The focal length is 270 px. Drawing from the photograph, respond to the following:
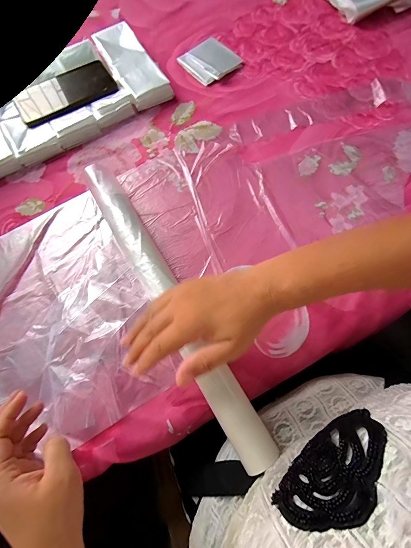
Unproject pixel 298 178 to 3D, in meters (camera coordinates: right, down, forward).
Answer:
(0.138, -0.142, 0.396)

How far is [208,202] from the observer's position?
390mm

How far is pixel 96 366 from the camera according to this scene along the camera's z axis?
1.059 ft

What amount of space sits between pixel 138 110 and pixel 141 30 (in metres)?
0.187

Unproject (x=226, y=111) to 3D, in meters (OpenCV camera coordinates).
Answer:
(0.034, -0.265, 0.435)

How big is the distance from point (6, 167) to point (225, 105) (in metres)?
0.355

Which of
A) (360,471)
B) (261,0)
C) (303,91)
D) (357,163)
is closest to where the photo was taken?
(360,471)

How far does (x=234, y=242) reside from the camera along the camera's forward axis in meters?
0.370

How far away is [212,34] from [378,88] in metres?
0.306

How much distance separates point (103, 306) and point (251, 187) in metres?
0.266

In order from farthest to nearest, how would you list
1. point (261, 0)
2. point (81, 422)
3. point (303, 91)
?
point (261, 0) > point (303, 91) > point (81, 422)

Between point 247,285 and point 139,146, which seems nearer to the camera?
point 247,285

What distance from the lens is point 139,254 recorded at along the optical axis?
12.87 inches

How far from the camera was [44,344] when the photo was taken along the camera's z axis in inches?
13.22

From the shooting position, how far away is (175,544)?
0.420 m

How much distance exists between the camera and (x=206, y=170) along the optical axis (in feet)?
1.326

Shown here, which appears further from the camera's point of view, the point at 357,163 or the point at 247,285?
the point at 357,163

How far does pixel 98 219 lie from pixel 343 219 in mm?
348

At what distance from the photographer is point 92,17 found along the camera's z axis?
51.3 cm

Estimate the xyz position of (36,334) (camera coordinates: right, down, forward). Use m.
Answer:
(-0.216, 0.078, 0.340)

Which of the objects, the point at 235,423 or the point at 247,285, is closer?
the point at 247,285

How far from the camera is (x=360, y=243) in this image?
231 millimetres

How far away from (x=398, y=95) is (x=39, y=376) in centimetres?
66.8
